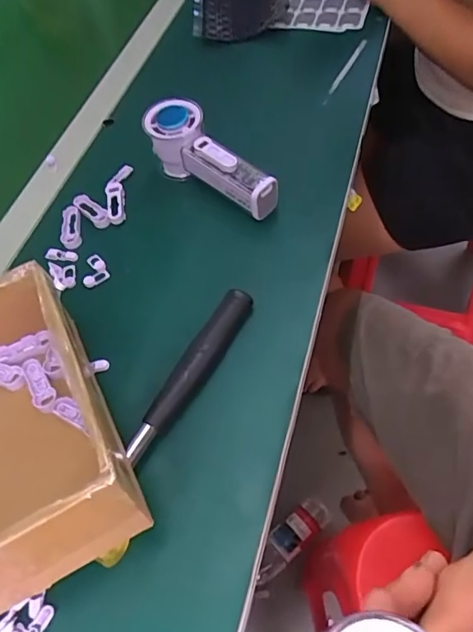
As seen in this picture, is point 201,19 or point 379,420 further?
point 201,19

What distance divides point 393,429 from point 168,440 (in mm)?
277

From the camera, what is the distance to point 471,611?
0.219m

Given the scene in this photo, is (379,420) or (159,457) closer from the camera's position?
(159,457)

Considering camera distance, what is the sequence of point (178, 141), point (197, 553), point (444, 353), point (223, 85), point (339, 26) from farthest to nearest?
1. point (223, 85)
2. point (339, 26)
3. point (444, 353)
4. point (178, 141)
5. point (197, 553)

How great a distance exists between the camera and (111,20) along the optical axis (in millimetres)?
1216

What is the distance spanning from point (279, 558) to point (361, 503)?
200 mm

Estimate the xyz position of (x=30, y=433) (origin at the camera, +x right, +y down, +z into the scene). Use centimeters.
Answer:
(-15.1, 8.6, 36.4)

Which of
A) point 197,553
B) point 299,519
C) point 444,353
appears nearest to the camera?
point 197,553

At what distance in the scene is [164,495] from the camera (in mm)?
350

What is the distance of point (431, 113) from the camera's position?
2.106 ft

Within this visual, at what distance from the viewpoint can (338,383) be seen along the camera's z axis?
2.082 feet

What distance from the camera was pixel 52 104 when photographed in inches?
57.98

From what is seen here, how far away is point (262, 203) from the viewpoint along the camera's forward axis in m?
0.445

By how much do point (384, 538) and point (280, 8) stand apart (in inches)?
25.09

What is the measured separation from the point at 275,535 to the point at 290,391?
0.635 meters

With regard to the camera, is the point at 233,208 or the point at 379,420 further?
the point at 379,420

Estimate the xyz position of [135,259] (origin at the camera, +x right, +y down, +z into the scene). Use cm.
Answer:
(-9.4, -5.2, 46.0)

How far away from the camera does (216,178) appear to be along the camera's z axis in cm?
45.5

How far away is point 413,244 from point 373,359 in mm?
302

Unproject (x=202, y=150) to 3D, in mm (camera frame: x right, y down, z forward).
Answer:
(-32, -155, 460)

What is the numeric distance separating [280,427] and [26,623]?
0.676 feet

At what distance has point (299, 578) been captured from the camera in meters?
0.925
